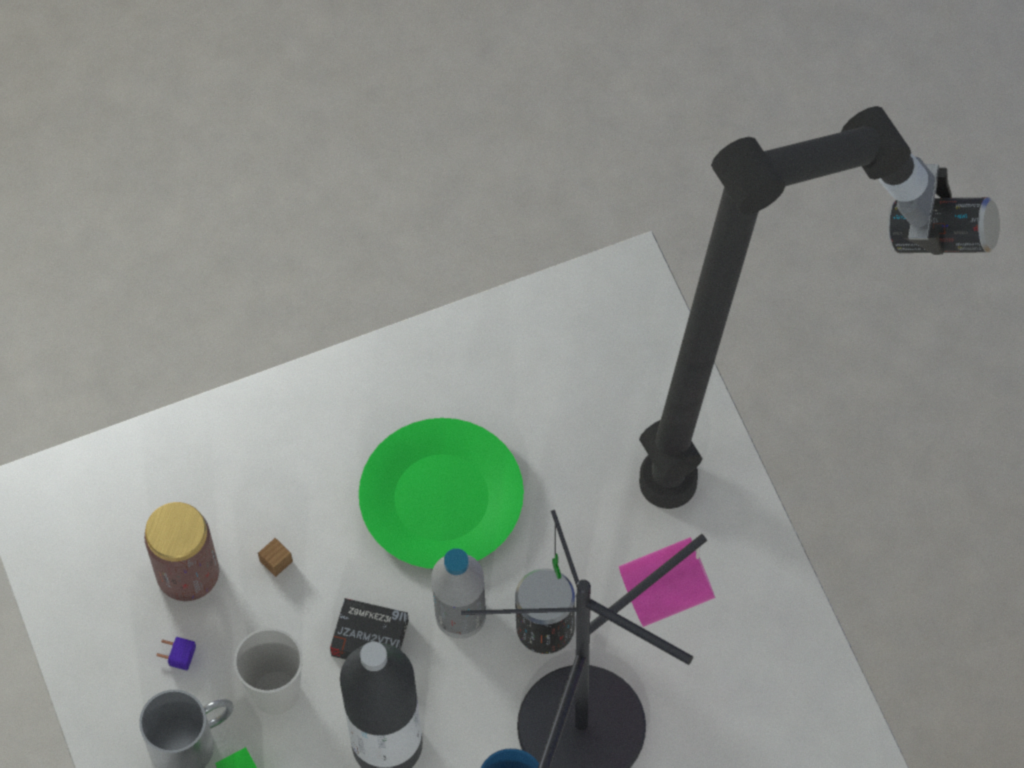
Say how far the bottle @ column 381, row 707 is from the plate @ column 440, row 491. Tell me briefly. -> That's roughly 0.45 meters.
Depth to the point at column 973, row 229, please. Tell me briefly. -> Depth: 3.70 meters.
Find the distance between the plate @ column 440, row 491 and the camera. Tell me briefly. -> Around 4.00 meters.
Based on this photo, what's the distance between the point at column 973, row 229 and the point at column 422, row 514? Tell me briefly. -> Estimated: 0.80 meters.
